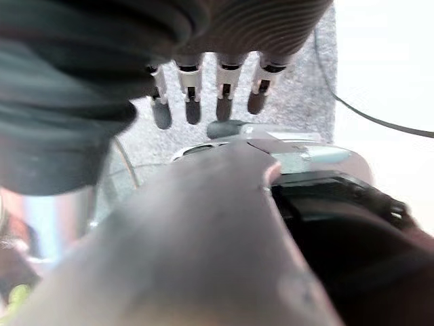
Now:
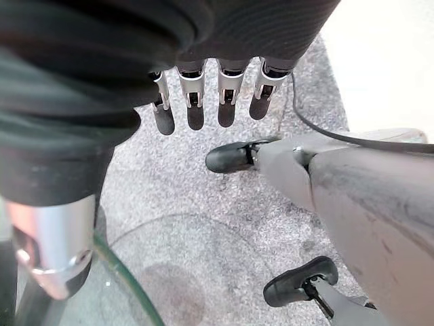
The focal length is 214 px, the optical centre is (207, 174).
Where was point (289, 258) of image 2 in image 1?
hidden
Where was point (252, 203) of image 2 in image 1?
hidden
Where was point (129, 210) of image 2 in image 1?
[138, 153]
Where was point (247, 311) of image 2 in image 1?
hidden
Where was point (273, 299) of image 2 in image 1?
hidden
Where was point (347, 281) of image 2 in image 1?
hidden
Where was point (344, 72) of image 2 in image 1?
[359, 83]
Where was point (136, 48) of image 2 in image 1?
on the gripper
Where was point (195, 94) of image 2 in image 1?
on the gripper
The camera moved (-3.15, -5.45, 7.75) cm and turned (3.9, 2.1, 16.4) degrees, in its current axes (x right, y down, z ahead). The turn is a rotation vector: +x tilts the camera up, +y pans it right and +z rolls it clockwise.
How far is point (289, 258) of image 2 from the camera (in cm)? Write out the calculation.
Match in image 1: hidden, so can't triangulate
Estimated depth ≈ 57.3 cm
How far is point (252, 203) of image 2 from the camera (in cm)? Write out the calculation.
Match in image 1: hidden, so can't triangulate
Estimated depth ≈ 56.7 cm
